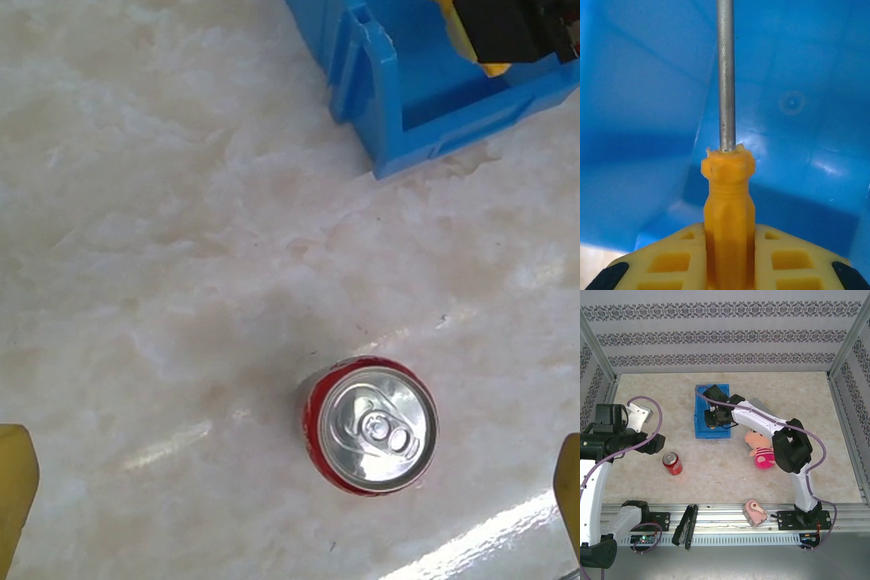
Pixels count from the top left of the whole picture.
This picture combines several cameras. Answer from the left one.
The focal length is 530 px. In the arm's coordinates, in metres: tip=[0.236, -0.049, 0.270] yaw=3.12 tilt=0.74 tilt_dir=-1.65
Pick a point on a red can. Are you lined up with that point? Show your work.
Red can: pixel (367, 424)
Spot straight below the gripper: (273, 427)
Offset right in the image ≈ 0.040 m
Offset up in the image ≈ 0.004 m
Image right, in the arm's axes = (cos(yaw), sin(yaw)) = (cos(3.12), sin(3.12)) = (-1.000, 0.022)
Image up, in the arm's axes = (-sin(yaw), cos(yaw)) = (-0.022, -1.000)
Move = offset right × image right + offset up × image up = 0.040 × (-1.000, 0.022) + 0.004 × (-0.022, -1.000) = (-0.040, -0.003) m
New position = tip + move = (0.236, -0.049) + (-0.040, -0.003) = (0.196, -0.052) m
Distance to move = √((-0.040)² + (-0.003)²) = 0.040 m
Lined up (within 0.02 m)? 0.040 ≥ 0.02, so no
